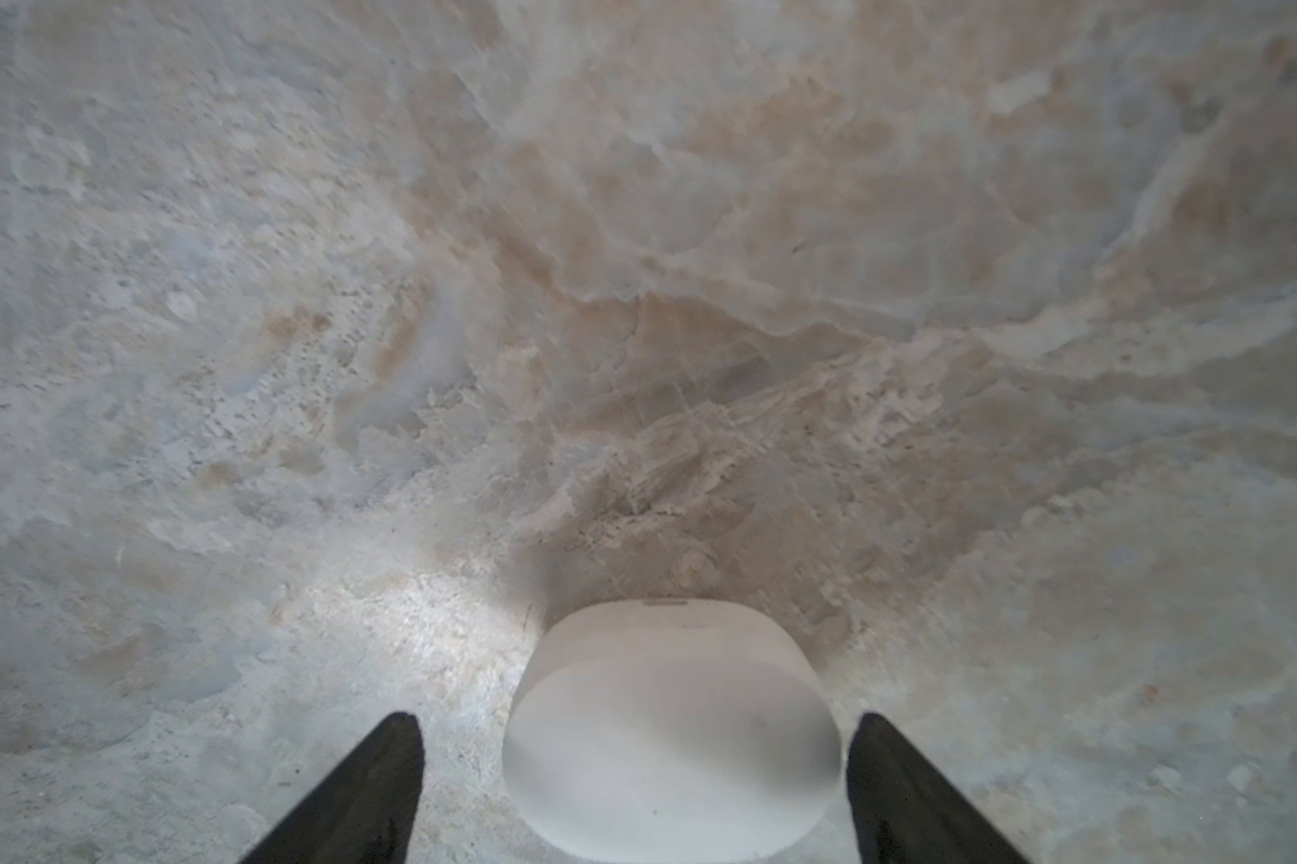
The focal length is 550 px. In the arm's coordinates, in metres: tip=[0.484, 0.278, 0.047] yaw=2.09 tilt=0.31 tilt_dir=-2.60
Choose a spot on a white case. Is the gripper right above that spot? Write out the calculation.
White case: at (670, 741)
Where the gripper would land: (629, 738)
Error right in the picture ≈ 0.007 m
Error up in the picture ≈ 0.002 m
Picture right, in the arm's axes = (cos(yaw), sin(yaw)) = (cos(2.09), sin(2.09)) = (-0.496, 0.868)
Picture up, in the arm's axes = (-sin(yaw), cos(yaw)) = (-0.868, -0.496)
Move = error right × picture right + error up × picture up = 0.007 × (-0.496, 0.868) + 0.002 × (-0.868, -0.496) = (-0.005, 0.005) m
New position = tip + move = (0.484, 0.278) + (-0.005, 0.005) = (0.479, 0.283) m
Length of the move = √((-0.005)² + 0.005²) = 0.007 m
Lined up (within 0.02 m)? 0.007 < 0.02, so yes
